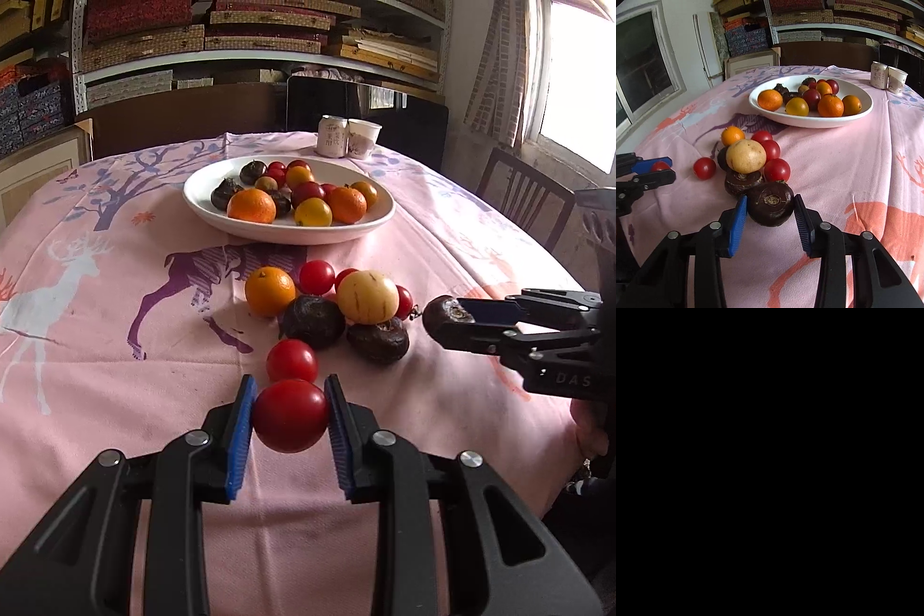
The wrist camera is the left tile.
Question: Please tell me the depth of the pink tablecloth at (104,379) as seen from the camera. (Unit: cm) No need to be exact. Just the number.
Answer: 16

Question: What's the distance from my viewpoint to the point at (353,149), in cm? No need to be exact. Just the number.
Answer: 57

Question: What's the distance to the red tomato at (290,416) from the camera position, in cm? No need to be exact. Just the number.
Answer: 10

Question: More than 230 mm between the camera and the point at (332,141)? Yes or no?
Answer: yes

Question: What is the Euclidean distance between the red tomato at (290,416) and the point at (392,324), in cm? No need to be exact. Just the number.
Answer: 12

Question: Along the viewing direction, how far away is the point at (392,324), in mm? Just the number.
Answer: 196

